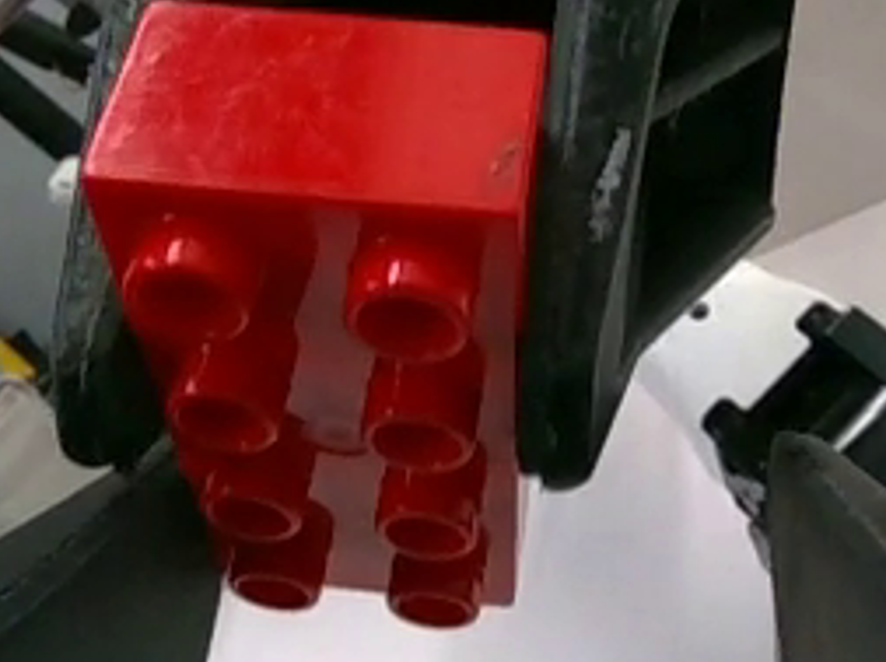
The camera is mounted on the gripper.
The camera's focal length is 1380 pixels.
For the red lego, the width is 3 centimeters.
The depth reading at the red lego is 9 centimeters.
